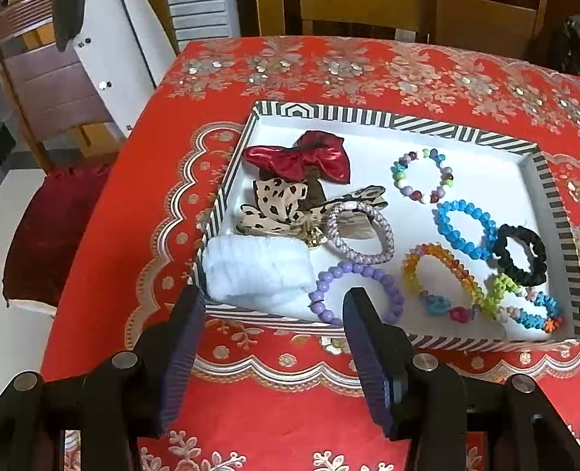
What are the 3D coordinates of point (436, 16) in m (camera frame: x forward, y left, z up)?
(0.697, -0.382, 0.547)

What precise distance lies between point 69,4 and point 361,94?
65.4 centimetres

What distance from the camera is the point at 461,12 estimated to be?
0.681 meters

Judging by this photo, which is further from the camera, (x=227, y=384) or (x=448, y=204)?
(x=448, y=204)

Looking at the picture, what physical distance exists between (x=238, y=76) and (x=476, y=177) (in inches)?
13.12

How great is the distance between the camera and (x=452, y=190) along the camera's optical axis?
0.321 metres

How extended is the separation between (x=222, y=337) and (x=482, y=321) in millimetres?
207

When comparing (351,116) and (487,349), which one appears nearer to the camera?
(487,349)

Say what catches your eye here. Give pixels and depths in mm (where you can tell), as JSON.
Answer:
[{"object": "red bow", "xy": [305, 160], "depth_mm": 305}, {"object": "black scrunchie", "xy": [537, 265], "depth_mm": 262}, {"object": "white rolled cloth", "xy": [253, 268], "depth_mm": 243}, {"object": "purple bead bracelet", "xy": [325, 281]}, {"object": "blue bead bracelet", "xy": [441, 221]}, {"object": "grey jacket", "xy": [107, 13], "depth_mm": 557}]

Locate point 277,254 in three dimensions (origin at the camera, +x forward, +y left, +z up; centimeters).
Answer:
(25.4, 0.9, -1.4)

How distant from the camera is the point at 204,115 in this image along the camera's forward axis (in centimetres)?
39.6

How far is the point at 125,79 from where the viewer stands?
677 millimetres

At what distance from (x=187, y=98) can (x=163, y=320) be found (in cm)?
29.6

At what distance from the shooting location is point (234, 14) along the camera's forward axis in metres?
0.956

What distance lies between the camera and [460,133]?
329 mm

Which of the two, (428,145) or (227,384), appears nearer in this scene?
(227,384)

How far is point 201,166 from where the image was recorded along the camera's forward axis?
34.9cm

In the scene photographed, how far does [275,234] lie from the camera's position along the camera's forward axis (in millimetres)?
269
